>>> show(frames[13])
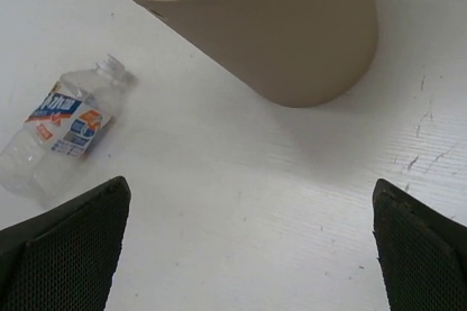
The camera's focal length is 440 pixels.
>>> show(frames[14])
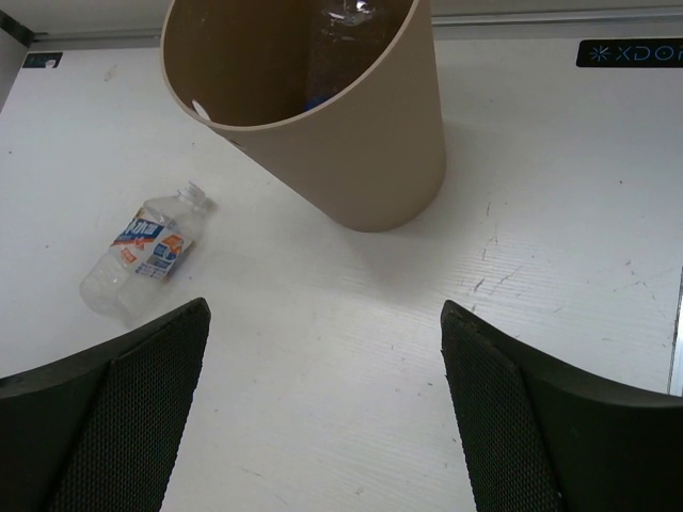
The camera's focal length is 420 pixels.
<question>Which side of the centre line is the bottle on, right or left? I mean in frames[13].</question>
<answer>left</answer>
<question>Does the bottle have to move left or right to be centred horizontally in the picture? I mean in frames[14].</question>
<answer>right</answer>
